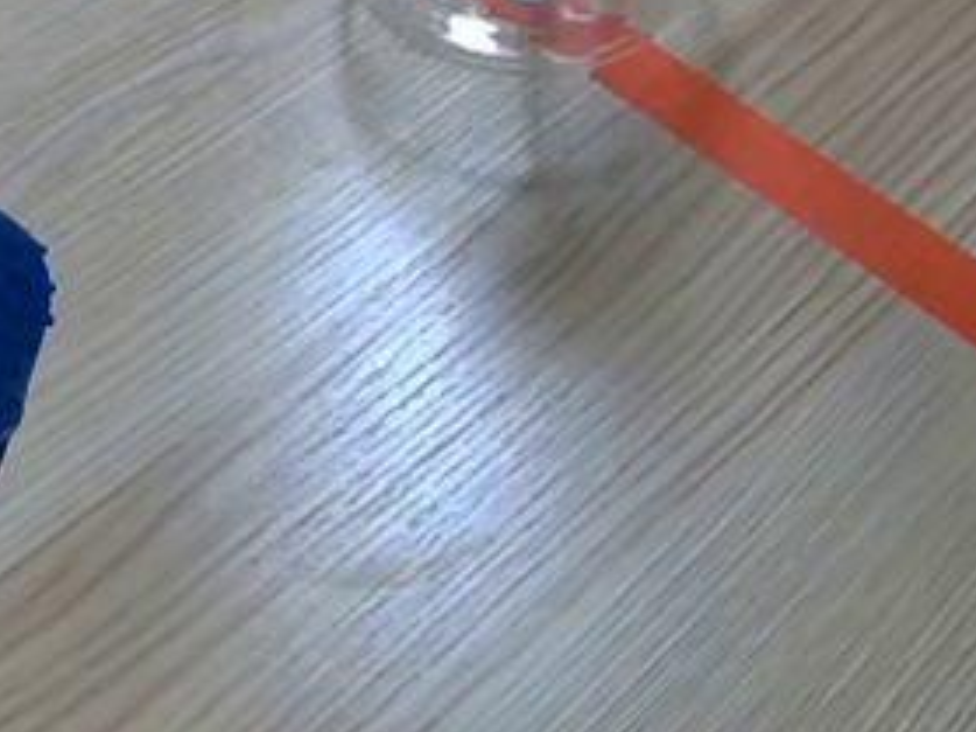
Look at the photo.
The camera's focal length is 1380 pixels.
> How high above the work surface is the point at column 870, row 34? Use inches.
0 in.
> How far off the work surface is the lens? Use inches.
9 in.
